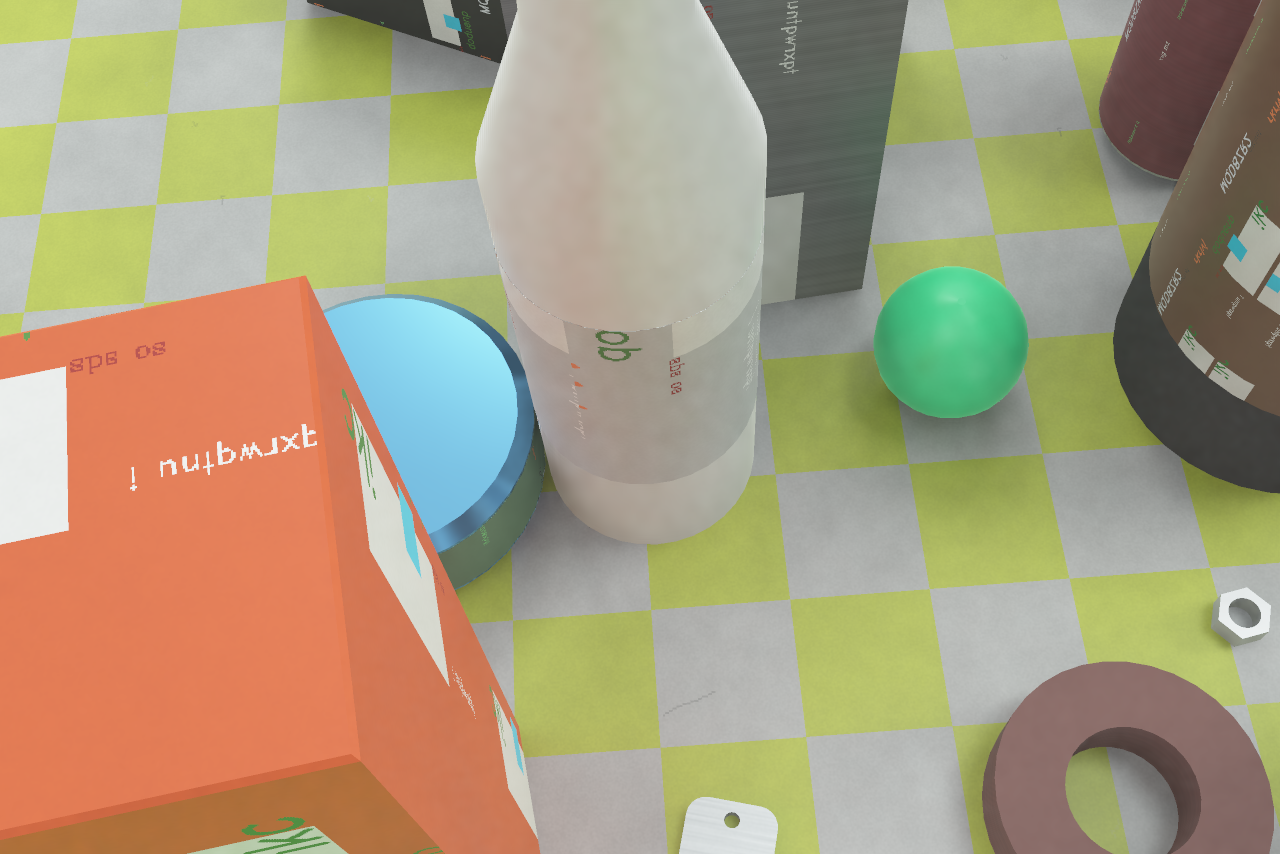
What's the distance to the ball at (951, 342) from the camera position (centimetres)? Round it. Number only. Answer: 37
What's the distance to the nut at (1247, 604) from the camera position (centimetres)? Round it. Number only. Answer: 37
What's the distance to point (177, 769) from the camera position (centimetres)? Round it. Number only. Answer: 15
What's the distance to point (962, 308) from the camera position (centimetres)? Round it. Number only. Answer: 38
What's the distance to point (394, 241) from the camera position (centimetres)? Round it. Number only. Answer: 45
